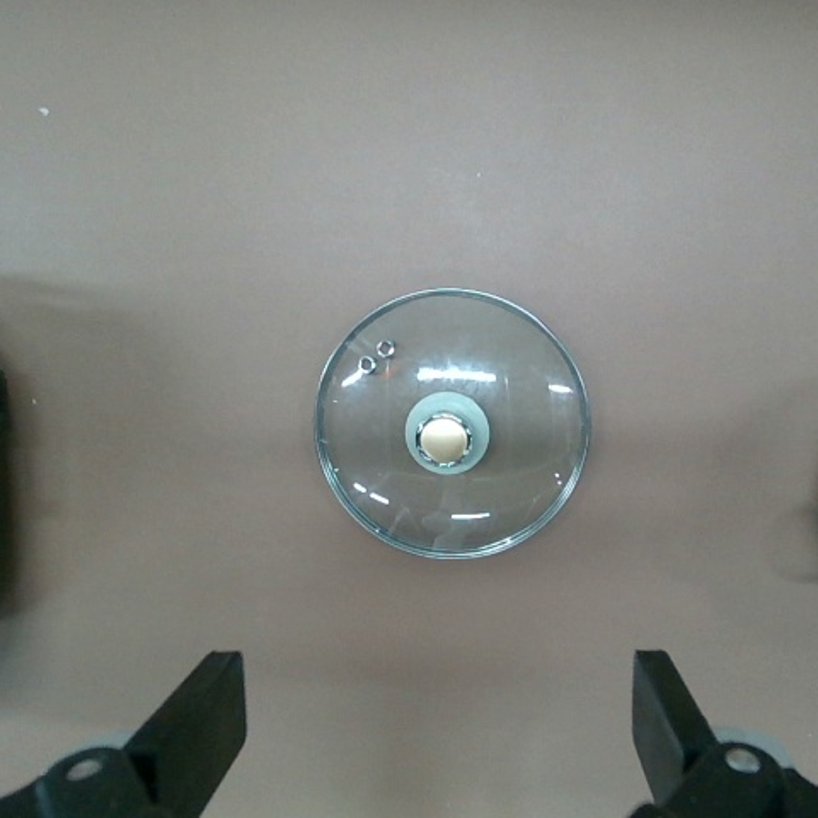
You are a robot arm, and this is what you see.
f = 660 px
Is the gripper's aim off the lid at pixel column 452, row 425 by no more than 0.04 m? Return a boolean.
True
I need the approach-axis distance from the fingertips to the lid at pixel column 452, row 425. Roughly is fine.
37 cm.
